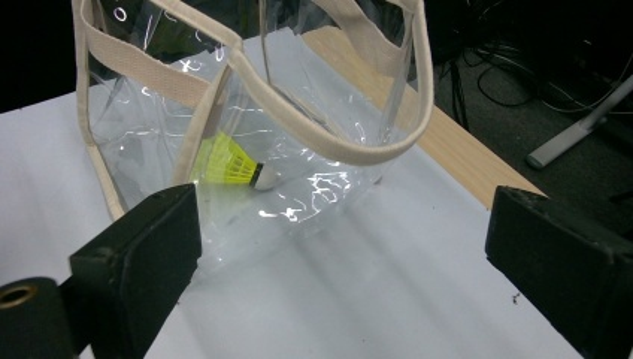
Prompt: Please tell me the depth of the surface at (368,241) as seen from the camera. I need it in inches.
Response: 12.4 in.

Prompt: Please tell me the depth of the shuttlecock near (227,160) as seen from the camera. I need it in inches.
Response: 12.7 in.

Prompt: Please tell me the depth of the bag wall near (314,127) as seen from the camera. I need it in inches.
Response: 4.9 in.

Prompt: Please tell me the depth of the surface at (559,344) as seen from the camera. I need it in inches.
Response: 10.8 in.

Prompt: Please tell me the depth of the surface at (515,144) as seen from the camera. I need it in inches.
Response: 50.8 in.

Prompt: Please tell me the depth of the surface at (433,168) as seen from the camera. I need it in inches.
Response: 14.7 in.

